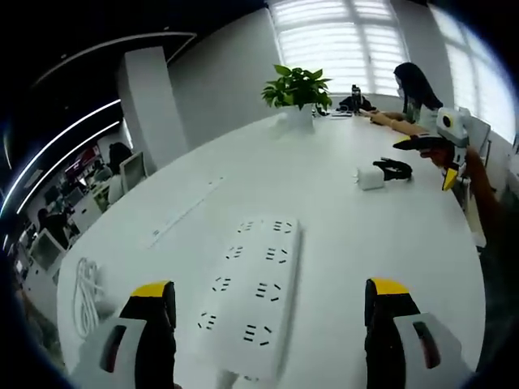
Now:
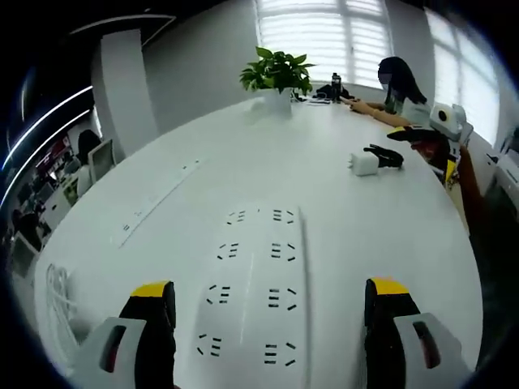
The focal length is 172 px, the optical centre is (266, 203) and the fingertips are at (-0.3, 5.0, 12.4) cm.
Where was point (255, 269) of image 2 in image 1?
[251, 267]
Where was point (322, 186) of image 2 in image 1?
[327, 201]
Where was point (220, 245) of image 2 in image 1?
[230, 248]
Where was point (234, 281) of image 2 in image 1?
[234, 275]
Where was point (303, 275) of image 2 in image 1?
[291, 275]
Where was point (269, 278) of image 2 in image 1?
[261, 275]
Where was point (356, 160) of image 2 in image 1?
[361, 174]
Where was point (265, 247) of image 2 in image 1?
[262, 251]
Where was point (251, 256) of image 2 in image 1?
[250, 257]
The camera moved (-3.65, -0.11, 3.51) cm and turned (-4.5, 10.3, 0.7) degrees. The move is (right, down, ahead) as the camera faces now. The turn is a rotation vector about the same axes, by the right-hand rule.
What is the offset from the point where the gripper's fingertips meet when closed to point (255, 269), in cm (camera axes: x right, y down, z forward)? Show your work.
In image 1: (251, 267)
Lens distortion: small
With the camera's turn undone = (251, 267) rotated by (4.5, -10.3, -0.7) degrees = (221, 254)
Disparity in x = 221 - 255 = -34 px
Pixels from centre = 221 - 266 = -45 px
Depth = (focal length * move right - pixels from centre * move ahead) / disparity = (172 * (-3.65) - (-45) * 3.51) / (-34) = (-627.8 - (-157.95)) / (-34) = -469.85 / (-34) = 13.8 cm
Right of the camera: about -1.0 cm
Down from the camera: about 5.6 cm
Offset = (right, down, depth) - fingertips = (-1.0, 5.6, 13.8) - (-0.3, 5.0, 12.4) = (-0.7, 0.6, 1.4) cm
Between the fingers? maybe
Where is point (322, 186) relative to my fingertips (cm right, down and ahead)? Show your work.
In image 1: (327, 201)
Lens distortion: small
With the camera's turn undone = (327, 201) rotated by (4.5, -10.3, -0.7) degrees = (294, 187)
Disparity in x = 294 - 322 = -28 px
Pixels from centre = 294 - 266 = 28 px
Depth = (focal length * move right - pixels from centre * move ahead) / disparity = (172 * (-3.65) - 28 * 3.51) / (-28) = (-627.8 - 98.28) / (-28) = -726.08 / (-28) = 25.9 cm
Right of the camera: about 8.7 cm
Down from the camera: about -2.6 cm
Offset = (right, down, depth) - fingertips = (8.7, -2.6, 25.9) - (-0.3, 5.0, 12.4) = (9.0, -7.6, 13.5) cm
Between the fingers? no
